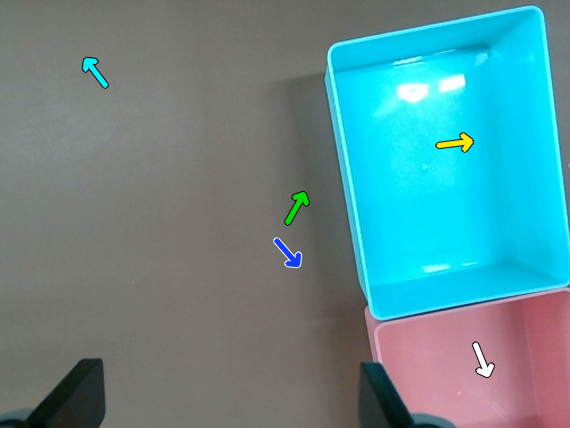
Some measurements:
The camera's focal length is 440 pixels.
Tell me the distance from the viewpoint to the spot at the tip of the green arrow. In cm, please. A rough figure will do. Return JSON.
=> {"estimate_cm": 60}
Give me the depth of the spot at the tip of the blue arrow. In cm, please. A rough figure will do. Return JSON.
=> {"estimate_cm": 61}
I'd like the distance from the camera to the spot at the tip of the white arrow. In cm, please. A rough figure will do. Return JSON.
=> {"estimate_cm": 63}
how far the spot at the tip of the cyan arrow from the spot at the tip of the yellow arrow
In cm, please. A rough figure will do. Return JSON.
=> {"estimate_cm": 53}
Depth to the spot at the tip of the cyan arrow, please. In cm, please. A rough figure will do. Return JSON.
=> {"estimate_cm": 57}
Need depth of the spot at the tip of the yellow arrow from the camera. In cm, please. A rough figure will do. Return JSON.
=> {"estimate_cm": 60}
